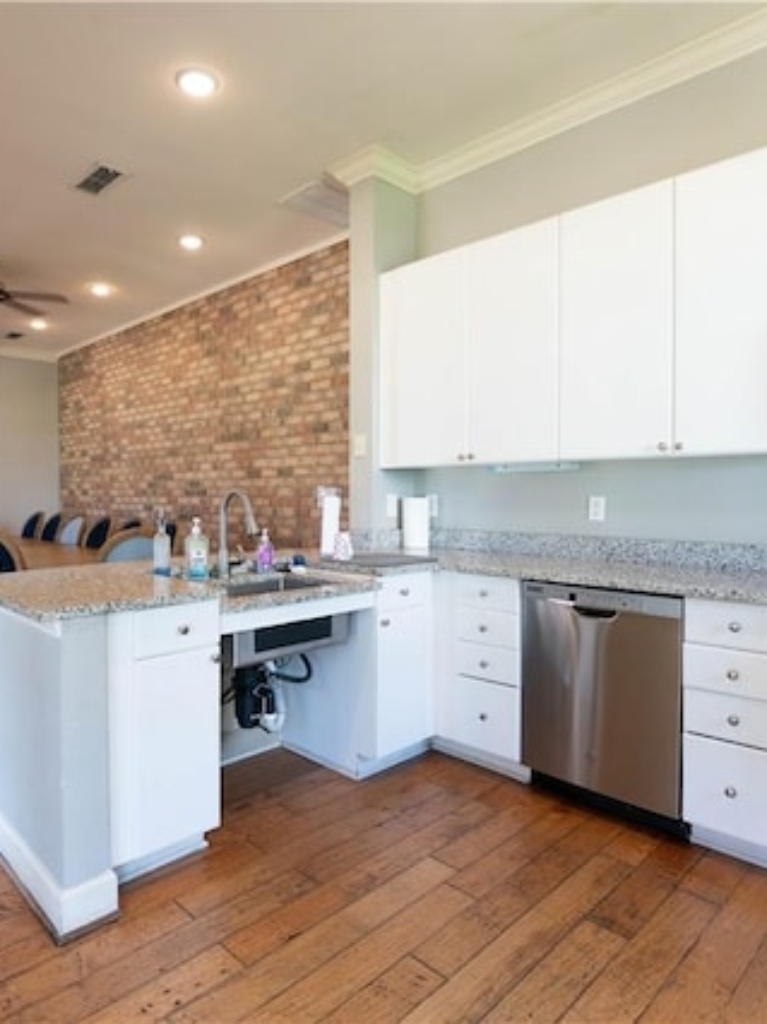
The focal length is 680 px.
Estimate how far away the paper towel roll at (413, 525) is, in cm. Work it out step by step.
Edges: (415, 496), (415, 554)
Actual size ≈ 29.0 cm
Size in pixels = 554 - 496 = 58 px
Depth = focal length * actual size / size in pixels = 680 * 29.0 / 58 = 340.0 cm
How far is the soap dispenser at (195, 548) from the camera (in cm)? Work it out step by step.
Edges: (197, 516), (196, 579)
Actual size ≈ 22.7 cm
Size in pixels = sqrt((197 - 196)^2 + (579 - 516)^2) = 63 px
Depth = focal length * actual size / size in pixels = 680 * 22.7 / 63 = 245.0 cm
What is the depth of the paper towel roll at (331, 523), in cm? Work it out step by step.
Edges: (332, 489), (328, 556)
Actual size ≈ 31.9 cm
Size in pixels = sqrt((332 - 328)^2 + (556 - 489)^2) = 67 px
Depth = focal length * actual size / size in pixels = 680 * 31.9 / 67 = 323.8 cm
